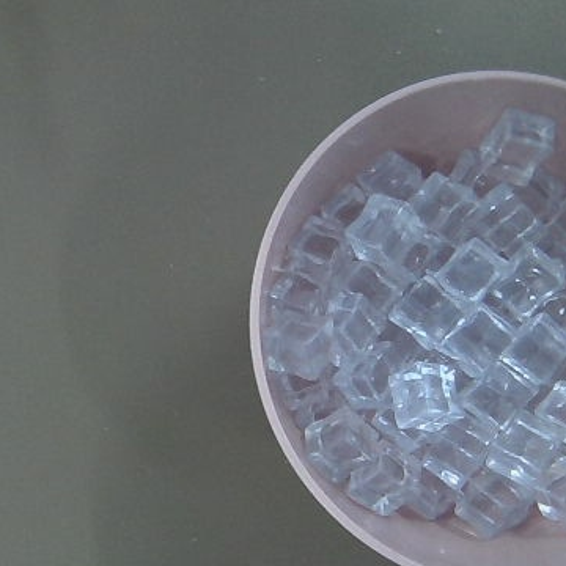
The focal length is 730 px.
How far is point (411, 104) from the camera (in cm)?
30.1
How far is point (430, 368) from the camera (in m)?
0.31
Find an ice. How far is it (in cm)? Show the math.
Location: (425, 395)
Opposite edges: (418, 362), (431, 430)
Apparent span = √((431 − 418)² + (430 − 362)²) = 69 px
Real span ≈ 2.9 cm
Depth = focal length × real span / apparent span = 730 × 2.9 / 69 = 30.7 cm
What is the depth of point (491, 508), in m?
0.31
